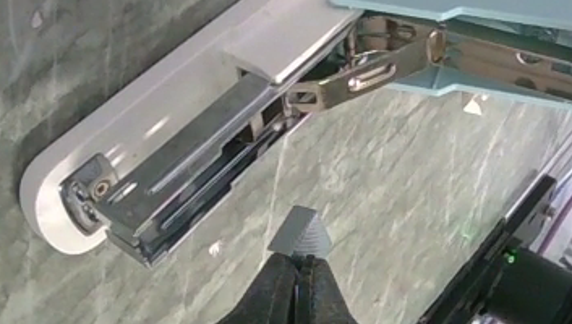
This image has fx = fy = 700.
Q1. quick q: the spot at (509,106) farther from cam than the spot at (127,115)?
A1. yep

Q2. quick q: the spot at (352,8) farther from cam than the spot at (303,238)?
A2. yep

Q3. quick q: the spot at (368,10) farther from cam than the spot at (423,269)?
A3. nope

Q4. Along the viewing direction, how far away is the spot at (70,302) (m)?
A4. Maybe 0.194 meters.

